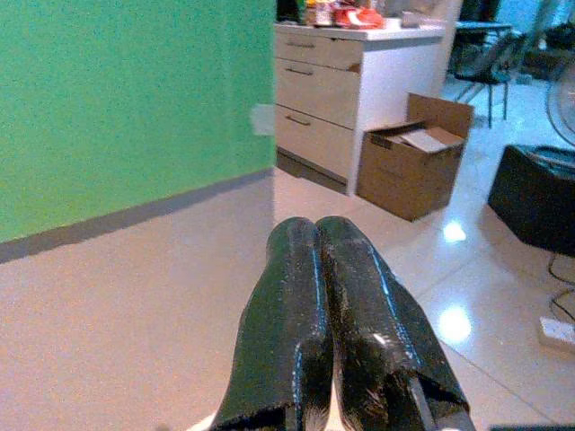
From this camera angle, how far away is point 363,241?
0.266 ft

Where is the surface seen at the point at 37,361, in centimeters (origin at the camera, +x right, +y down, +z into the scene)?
(-32.8, 19.6, 47.5)

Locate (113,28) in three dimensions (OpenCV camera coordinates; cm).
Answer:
(-17.9, -18.8, 37.2)

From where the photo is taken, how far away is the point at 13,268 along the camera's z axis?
408 mm

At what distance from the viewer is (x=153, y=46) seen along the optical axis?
0.40m

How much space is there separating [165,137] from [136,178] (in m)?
0.06

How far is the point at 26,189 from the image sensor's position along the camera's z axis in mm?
380

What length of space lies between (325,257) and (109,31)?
0.40 m

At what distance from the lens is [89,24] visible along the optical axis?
358 millimetres

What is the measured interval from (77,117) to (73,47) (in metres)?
0.07

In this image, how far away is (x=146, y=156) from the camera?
442 millimetres

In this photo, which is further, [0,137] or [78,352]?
[78,352]

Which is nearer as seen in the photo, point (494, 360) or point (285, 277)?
point (285, 277)

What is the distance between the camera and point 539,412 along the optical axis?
0.81 m

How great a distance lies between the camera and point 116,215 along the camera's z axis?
45.3 cm

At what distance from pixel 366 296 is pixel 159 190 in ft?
1.47

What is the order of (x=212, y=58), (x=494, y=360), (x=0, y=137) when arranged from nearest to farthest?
1. (x=0, y=137)
2. (x=212, y=58)
3. (x=494, y=360)

